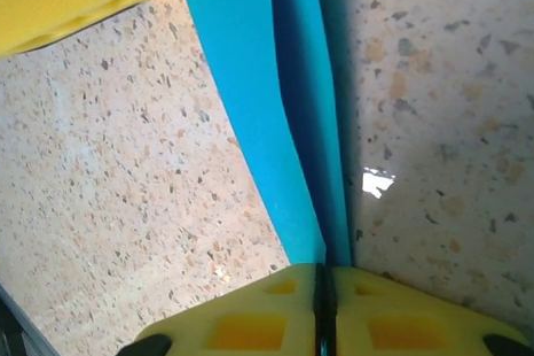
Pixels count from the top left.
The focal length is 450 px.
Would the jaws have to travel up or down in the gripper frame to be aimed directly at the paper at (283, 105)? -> up
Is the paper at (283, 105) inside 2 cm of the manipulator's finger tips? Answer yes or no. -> no
